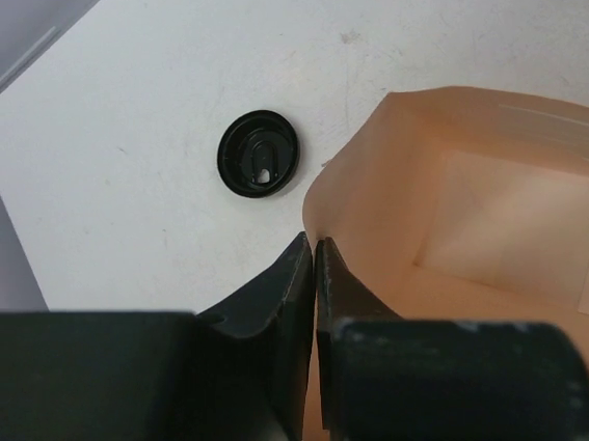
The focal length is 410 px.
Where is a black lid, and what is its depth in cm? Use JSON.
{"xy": [260, 149], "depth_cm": 42.4}
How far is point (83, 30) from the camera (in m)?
0.518
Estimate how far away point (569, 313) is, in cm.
33.5
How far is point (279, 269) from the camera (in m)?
0.105
